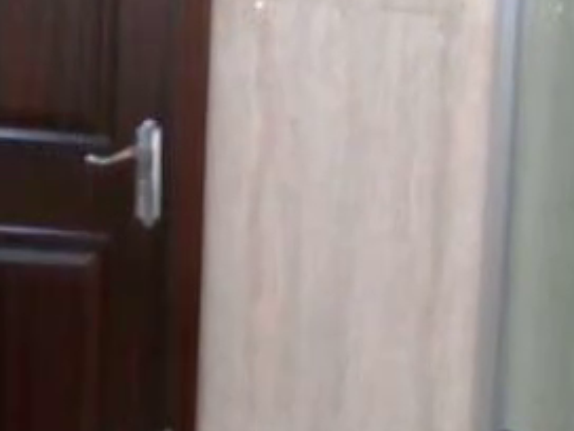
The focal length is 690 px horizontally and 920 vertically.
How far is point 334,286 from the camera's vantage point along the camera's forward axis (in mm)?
1220

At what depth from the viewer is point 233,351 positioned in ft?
3.981

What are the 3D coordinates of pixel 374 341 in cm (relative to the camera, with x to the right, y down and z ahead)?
(15.8, 16.9, 122.6)

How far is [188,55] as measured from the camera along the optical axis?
1179mm

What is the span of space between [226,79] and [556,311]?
26.63 inches

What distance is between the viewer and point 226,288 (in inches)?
47.61

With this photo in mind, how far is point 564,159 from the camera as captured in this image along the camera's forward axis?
1.232 metres

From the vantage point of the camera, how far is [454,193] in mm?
1228

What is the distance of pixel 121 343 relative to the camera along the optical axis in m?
1.299

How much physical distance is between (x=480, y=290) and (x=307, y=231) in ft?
1.069

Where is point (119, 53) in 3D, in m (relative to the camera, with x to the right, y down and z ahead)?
(-0.312, -0.226, 1.282)

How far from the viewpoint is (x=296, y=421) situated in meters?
1.221

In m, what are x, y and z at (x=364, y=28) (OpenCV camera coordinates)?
(0.137, -0.248, 1.210)

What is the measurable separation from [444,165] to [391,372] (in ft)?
0.969

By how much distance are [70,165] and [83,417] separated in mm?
357

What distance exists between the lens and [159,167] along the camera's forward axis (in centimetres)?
127.9

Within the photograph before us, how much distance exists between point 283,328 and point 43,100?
548mm

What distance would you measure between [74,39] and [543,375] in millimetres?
982
